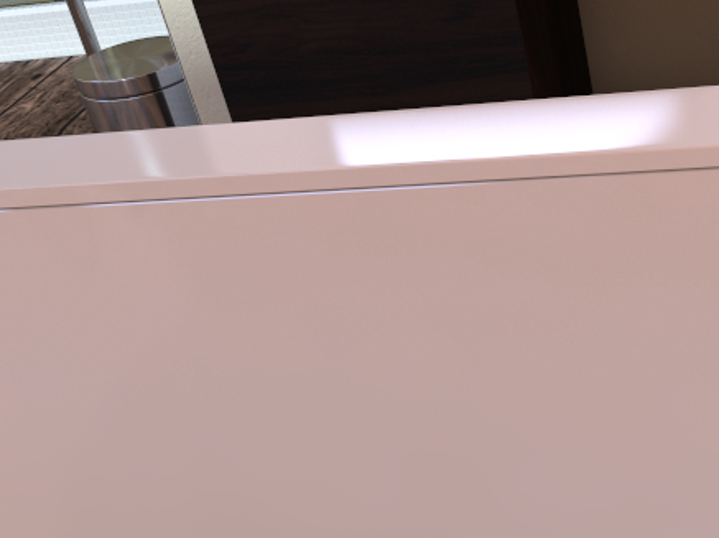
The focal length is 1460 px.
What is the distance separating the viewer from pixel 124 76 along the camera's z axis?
246 centimetres

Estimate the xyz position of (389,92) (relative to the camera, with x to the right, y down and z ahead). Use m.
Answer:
(0.04, -0.22, 1.88)

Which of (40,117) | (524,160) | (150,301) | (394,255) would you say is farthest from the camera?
(40,117)

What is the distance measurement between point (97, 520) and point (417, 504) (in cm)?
27

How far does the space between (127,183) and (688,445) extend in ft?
1.34

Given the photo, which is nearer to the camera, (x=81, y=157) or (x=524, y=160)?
(x=524, y=160)

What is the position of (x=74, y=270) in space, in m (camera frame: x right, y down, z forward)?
(-0.20, 0.00, 1.03)

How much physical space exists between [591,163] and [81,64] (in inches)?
72.0

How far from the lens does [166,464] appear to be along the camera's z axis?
3.62ft

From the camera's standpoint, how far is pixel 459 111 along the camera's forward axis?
0.97 meters

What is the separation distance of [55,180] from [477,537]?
386mm

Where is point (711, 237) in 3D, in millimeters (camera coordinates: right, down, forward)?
(213, -19, 869)

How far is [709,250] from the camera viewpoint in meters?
0.87

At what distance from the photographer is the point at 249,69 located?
1.92 m

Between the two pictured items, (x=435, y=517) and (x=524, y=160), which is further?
(x=435, y=517)

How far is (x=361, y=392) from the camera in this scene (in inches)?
39.9

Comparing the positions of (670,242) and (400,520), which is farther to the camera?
(400,520)

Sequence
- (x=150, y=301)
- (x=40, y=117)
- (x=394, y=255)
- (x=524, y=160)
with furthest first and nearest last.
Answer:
(x=40, y=117), (x=150, y=301), (x=394, y=255), (x=524, y=160)

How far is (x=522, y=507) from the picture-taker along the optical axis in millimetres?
1024

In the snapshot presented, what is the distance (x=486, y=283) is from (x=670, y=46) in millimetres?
1299

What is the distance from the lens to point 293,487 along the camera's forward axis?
1.08m

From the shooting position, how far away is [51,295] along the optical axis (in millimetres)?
1045

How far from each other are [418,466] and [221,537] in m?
0.18
